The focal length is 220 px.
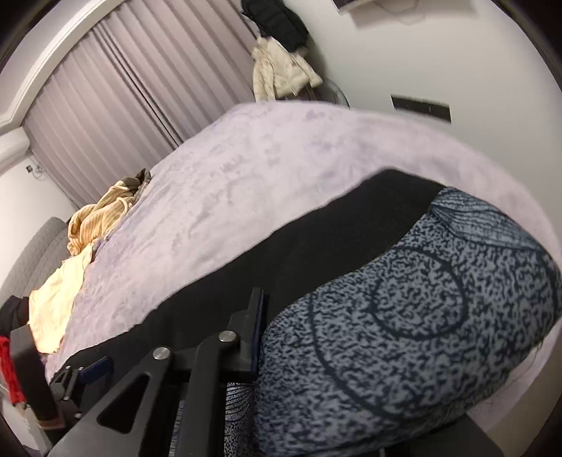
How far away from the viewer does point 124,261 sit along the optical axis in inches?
14.99

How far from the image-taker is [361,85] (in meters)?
1.021

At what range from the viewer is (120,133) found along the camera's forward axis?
1.373 m

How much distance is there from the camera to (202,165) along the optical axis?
1.678 feet

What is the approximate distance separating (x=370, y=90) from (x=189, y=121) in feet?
4.788

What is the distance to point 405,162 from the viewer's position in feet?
0.595

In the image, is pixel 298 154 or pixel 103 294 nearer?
pixel 298 154

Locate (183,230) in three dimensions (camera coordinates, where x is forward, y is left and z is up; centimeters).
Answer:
(30.0, 13.5, 1.4)

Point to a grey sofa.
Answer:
[31, 253]

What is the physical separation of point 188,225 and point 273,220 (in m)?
0.156

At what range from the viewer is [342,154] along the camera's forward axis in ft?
0.808

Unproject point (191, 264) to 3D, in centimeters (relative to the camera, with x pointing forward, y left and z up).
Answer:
(22.9, 9.4, -2.9)

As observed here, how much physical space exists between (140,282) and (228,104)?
6.099ft

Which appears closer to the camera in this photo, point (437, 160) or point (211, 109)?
point (437, 160)

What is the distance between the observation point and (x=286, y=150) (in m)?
0.333

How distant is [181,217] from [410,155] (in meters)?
0.349

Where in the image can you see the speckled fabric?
(403, 316)

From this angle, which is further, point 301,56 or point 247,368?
point 301,56

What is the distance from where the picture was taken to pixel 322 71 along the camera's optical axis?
1.252 meters
